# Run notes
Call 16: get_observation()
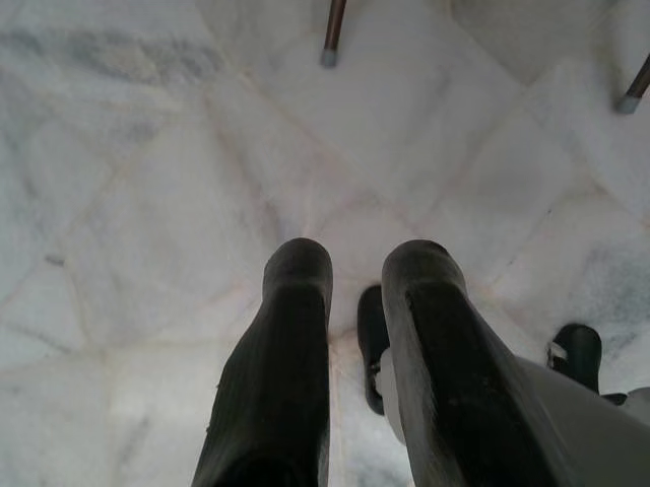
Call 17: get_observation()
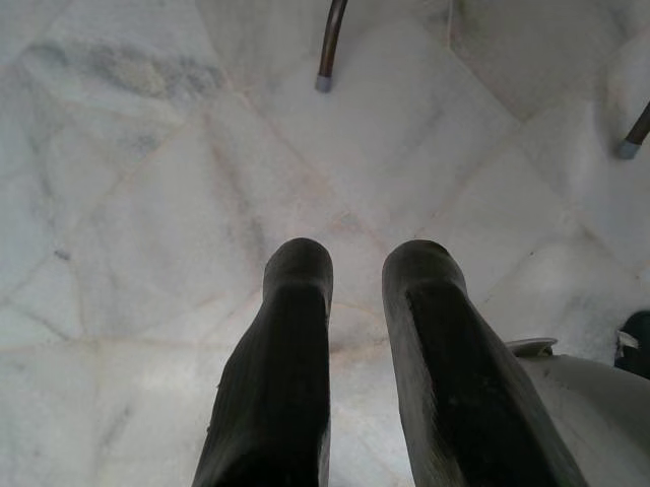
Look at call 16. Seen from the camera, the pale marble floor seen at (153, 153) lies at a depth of 25.2 inches.
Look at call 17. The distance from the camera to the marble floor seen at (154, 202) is 27.0 inches.
